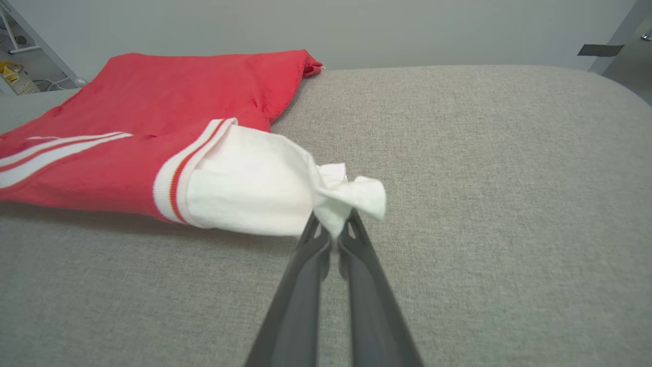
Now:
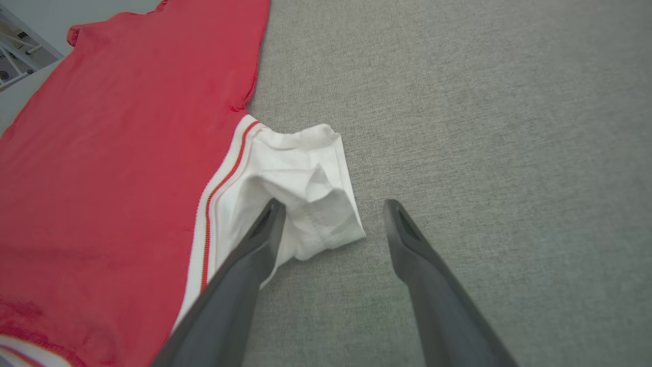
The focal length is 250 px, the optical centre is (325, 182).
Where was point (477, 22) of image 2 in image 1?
[507, 329]
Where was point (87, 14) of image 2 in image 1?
[96, 35]
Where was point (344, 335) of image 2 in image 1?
out of view
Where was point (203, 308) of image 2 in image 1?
on the gripper
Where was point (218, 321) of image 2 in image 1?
on the gripper
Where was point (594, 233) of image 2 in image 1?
out of view
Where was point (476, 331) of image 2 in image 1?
on the gripper
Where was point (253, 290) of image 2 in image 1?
on the gripper
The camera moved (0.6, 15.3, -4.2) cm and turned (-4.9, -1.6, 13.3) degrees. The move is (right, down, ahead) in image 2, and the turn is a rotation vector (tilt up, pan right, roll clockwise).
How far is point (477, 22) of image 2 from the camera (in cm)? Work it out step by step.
In image 1: (507, 329)
Lens distortion: small
With the camera's turn undone = (507, 329) rotated by (4.9, 1.6, -13.3) degrees = (537, 260)
Parallax in y = 260 - 22 = 238 px
Pixels from centre = 260 - 182 = 78 px
Depth = (focal length × move down - pixels from centre × move ahead) / parallax = (250 × 15.3 - 78 × (-4.2)) / 238 = (3825 - (-327.6)) / 238 = 4152.6 / 238 = 17.4 cm
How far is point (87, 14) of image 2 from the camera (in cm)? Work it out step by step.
In image 1: (96, 35)
Lens distortion: too large to triangulate
Depth by eye ≈ 55.4 cm
